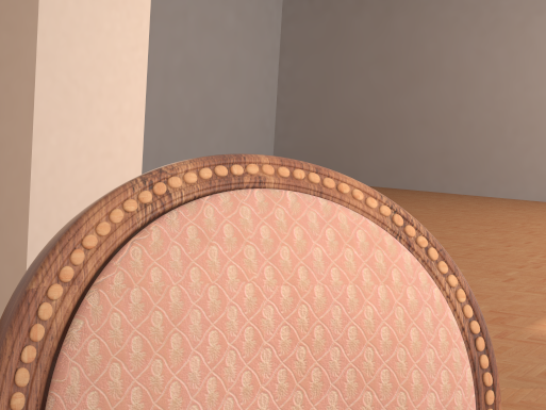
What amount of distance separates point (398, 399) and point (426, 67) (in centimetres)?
1813

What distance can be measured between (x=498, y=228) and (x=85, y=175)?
7.77 metres

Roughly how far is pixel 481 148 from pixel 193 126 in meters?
5.47

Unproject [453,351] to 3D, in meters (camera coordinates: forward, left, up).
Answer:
(0.70, -0.14, -0.11)

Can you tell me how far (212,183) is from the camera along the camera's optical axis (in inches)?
26.2

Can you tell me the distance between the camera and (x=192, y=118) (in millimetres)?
17602

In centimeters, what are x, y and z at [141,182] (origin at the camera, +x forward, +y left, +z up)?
(64, 9, 2)

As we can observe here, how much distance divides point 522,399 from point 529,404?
0.06 m

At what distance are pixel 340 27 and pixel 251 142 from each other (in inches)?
117

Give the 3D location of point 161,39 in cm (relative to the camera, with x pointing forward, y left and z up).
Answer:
(1663, 192, 286)

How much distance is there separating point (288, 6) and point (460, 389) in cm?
1965

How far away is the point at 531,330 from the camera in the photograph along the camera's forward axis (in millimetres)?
4864

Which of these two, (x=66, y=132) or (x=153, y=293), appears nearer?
(x=153, y=293)

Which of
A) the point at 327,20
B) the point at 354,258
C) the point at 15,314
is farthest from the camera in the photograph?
the point at 327,20

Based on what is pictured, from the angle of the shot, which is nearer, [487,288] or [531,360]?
[531,360]

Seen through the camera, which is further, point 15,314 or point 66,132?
point 66,132

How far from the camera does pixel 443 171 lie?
59.8 ft

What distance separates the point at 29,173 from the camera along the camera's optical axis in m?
3.73

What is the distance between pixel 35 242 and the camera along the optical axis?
3.78 m

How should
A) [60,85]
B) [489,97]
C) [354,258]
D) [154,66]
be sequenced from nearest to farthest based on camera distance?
1. [354,258]
2. [60,85]
3. [154,66]
4. [489,97]

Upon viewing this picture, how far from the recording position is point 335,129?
1941 centimetres

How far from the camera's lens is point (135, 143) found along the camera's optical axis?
4235 mm

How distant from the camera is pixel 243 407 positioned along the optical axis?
63 centimetres
